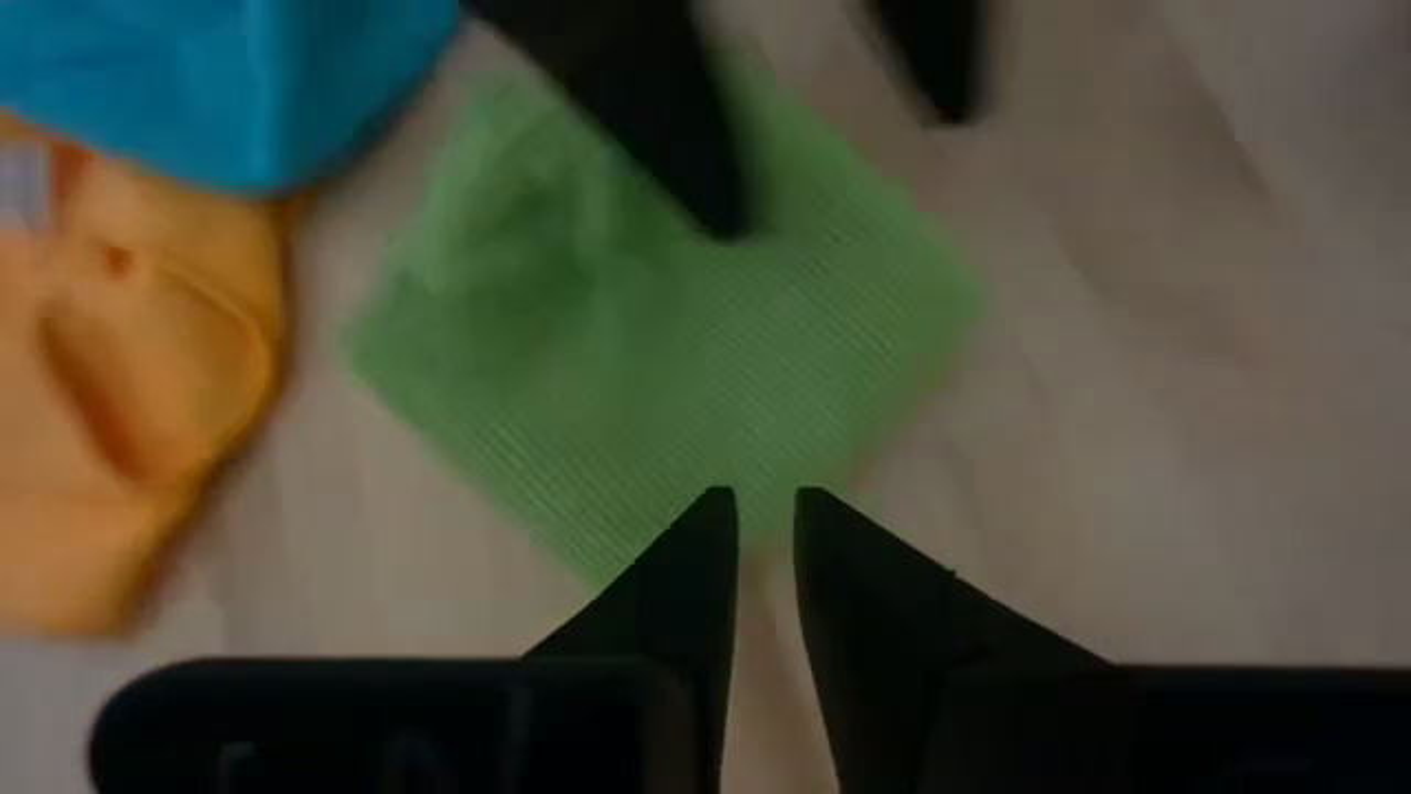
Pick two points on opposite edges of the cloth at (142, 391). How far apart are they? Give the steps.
Real size: about 11.7 cm
Opposite edges: (142, 173), (142, 587)
Size in pixels = 587 - 173 = 414 px
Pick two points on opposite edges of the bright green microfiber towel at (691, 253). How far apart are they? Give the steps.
Real size: about 12.9 cm
Opposite edges: (487, 488), (813, 114)
Size in pixels = sqrt((813 - 487)^2 + (488 - 114)^2) = 496 px
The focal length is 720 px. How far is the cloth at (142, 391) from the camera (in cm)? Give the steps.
Distance = focal length * real size / size in pixels = 720 * 11.7 / 414 = 20.3 cm
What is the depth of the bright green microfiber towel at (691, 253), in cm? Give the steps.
Distance = focal length * real size / size in pixels = 720 * 12.9 / 496 = 18.7 cm
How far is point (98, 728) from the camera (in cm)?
3.5
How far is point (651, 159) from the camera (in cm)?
10.4
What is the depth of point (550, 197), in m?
0.183
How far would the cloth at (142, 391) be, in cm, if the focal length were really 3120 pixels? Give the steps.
Distance = focal length * real size / size in pixels = 3120 * 11.7 / 414 = 88.2 cm
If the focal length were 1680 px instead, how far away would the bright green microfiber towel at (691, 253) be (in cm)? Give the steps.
Distance = focal length * real size / size in pixels = 1680 * 12.9 / 496 = 43.7 cm
